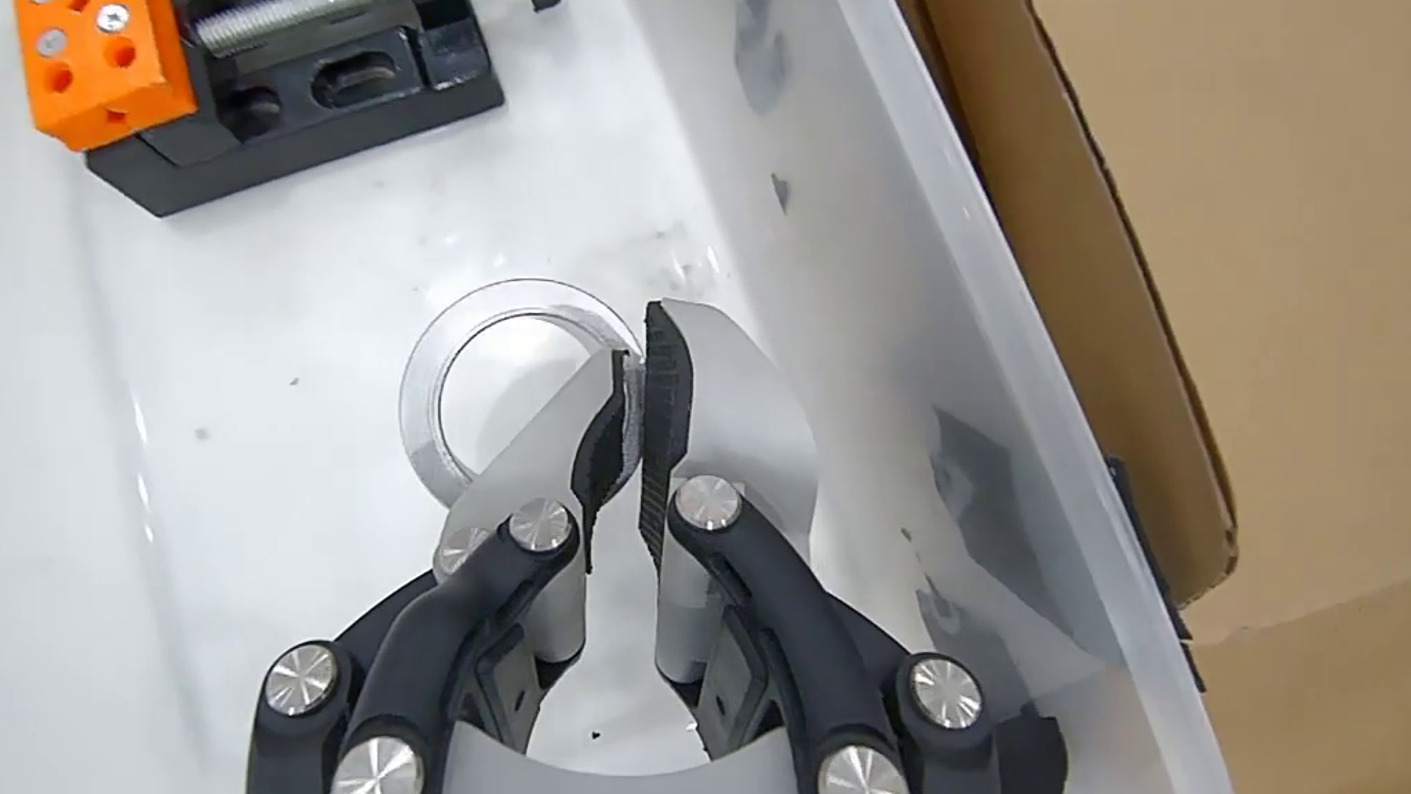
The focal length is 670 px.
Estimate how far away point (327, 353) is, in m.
0.183
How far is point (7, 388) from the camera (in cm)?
18.2
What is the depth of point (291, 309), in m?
0.185
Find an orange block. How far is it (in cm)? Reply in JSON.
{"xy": [108, 76], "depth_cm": 14.5}
